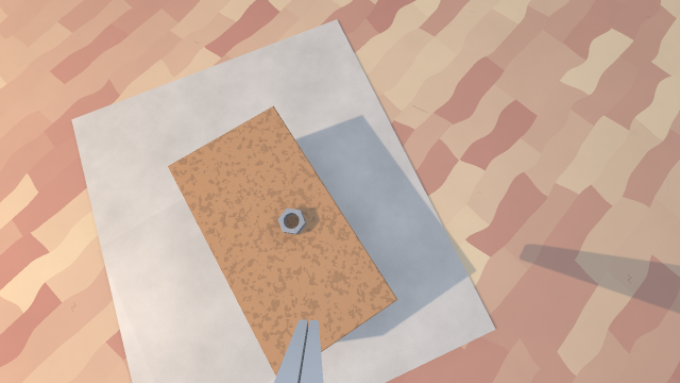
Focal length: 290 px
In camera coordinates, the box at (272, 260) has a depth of 19.7 centimetres.
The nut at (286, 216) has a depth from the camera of 19.8 centimetres.
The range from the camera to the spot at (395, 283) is 25.8 centimetres.
